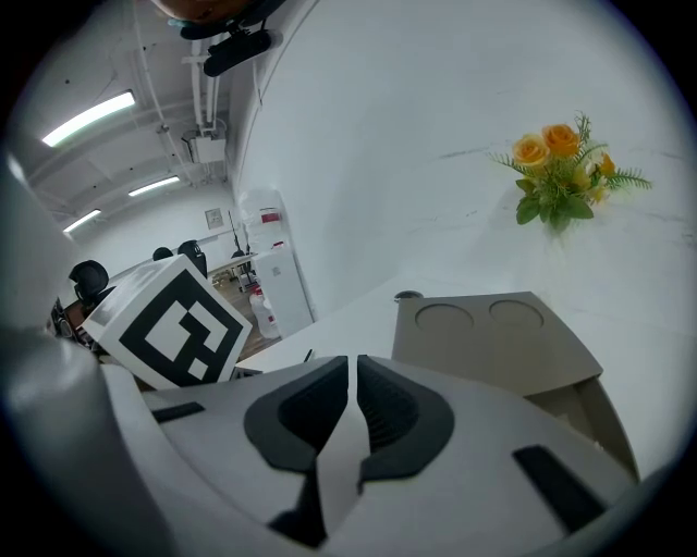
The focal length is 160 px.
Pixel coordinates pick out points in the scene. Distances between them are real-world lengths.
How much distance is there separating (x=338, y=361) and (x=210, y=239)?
204.97 inches

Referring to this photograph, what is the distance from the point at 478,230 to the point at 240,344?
0.406 meters

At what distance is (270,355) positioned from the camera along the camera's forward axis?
261 mm

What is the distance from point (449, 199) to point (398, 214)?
0.471 ft

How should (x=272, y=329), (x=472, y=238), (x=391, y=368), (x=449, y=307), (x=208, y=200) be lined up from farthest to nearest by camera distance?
(x=208, y=200)
(x=272, y=329)
(x=472, y=238)
(x=449, y=307)
(x=391, y=368)

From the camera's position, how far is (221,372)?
7.1 centimetres

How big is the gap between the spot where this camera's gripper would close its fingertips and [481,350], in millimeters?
145

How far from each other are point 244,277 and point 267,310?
2256 millimetres

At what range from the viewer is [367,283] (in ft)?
2.072

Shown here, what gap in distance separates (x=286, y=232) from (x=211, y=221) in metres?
4.198

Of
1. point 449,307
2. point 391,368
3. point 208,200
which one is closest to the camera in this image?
point 391,368

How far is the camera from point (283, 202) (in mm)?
1011

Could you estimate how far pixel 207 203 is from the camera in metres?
3.294

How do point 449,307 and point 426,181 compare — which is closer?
point 449,307

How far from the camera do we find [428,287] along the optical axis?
0.378 metres

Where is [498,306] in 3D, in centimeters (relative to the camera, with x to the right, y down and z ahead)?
(20.7, 4.1, 18.9)

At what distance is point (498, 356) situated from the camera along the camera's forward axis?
0.123 m

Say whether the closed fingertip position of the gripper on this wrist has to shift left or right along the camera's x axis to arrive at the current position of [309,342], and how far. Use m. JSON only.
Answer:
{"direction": "left", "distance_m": 0.071}

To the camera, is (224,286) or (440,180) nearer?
(440,180)

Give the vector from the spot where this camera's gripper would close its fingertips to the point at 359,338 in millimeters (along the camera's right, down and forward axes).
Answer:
(19, 51, 163)

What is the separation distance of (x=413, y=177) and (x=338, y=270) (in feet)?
1.681

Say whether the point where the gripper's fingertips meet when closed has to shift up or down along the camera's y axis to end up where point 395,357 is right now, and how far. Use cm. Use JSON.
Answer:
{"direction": "down", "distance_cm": 3.1}

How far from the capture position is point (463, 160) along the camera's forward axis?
0.823 ft

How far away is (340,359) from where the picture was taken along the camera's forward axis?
0.099 m

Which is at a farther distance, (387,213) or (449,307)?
(387,213)

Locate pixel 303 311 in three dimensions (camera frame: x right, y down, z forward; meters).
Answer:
(-0.403, 0.278, 1.291)

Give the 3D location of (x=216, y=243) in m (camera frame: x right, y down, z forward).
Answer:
(-3.667, -0.923, 3.633)
